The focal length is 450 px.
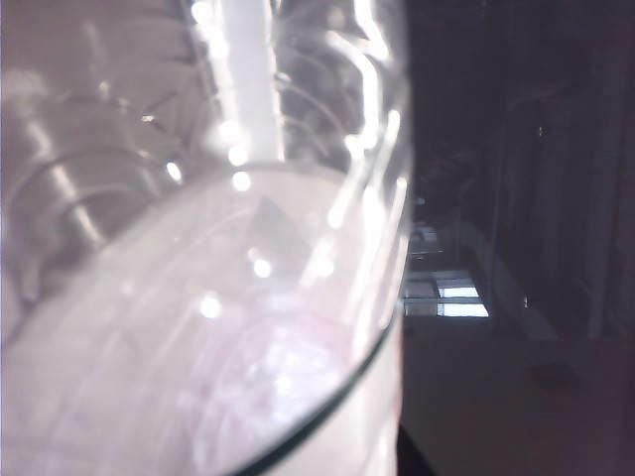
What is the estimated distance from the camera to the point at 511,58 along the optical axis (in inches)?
14.35
